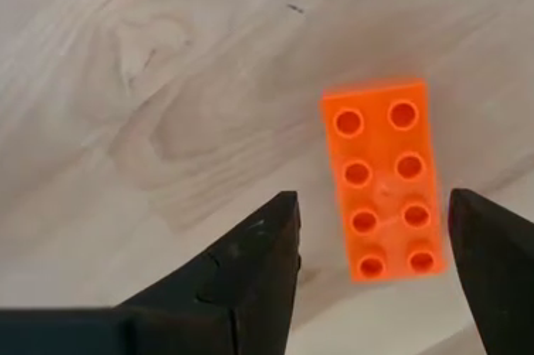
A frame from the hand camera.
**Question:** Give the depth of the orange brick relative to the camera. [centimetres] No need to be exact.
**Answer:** approx. 12 cm

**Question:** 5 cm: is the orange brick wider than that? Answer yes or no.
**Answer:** no

